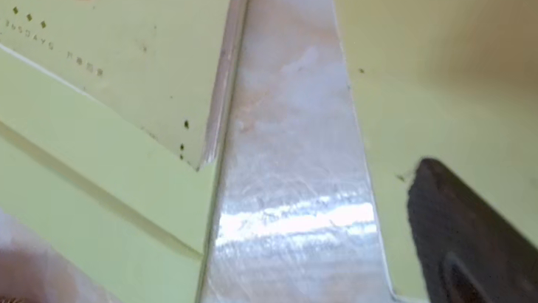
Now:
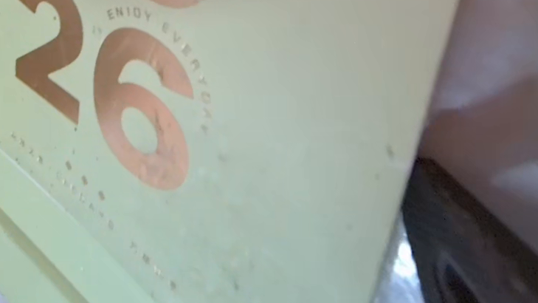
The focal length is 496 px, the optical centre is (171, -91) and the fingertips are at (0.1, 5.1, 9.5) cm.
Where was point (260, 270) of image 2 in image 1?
[161, 29]
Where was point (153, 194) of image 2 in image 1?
[84, 5]
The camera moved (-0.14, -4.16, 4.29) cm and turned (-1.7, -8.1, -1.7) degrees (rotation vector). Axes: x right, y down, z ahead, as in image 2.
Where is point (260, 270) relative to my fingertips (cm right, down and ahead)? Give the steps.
Same point in image 1: (161, 29)
Lens distortion: small
Without the rotation = (161, 29) rotated by (1.7, 8.1, 1.7) degrees = (228, 15)
Disparity in y = 15 - 270 = -255 px
Pixels from centre = 15 - (-91) = 106 px
Depth = (focal length * move down - pixels from centre * move ahead) / disparity = (496 * (-4.16) - 106 * 4.29) / (-255) = (-2063.36 - 454.74) / (-255) = -2518.1 / (-255) = 9.9 cm
Right of the camera ~ 1.8 cm
Down from the camera ~ 6.7 cm
From the fingertips = (right, down, depth) - fingertips = (1.8, 6.7, 9.9) - (0.1, 5.1, 9.5) = (1.7, 1.6, 0.4) cm
Between the fingers? maybe
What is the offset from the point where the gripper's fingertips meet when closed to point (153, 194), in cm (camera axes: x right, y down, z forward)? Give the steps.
Same point in image 1: (84, 5)
Lens distortion: small
Without the rotation = (84, 5) rotated by (1.7, 8.1, 1.7) degrees = (153, -13)
Disparity in y = -13 - 194 = -207 px
Pixels from centre = -13 - (-91) = 78 px
Depth = (focal length * move down - pixels from centre * move ahead) / disparity = (496 * (-4.16) - 78 * 4.29) / (-207) = (-2063.36 - 334.62) / (-207) = -2397.98 / (-207) = 11.6 cm
Right of the camera ~ -0.4 cm
Down from the camera ~ 6.2 cm
From the fingertips = (right, down, depth) - fingertips = (-0.4, 6.2, 11.6) - (0.1, 5.1, 9.5) = (-0.5, 1.1, 2.1) cm
Between the fingers? no
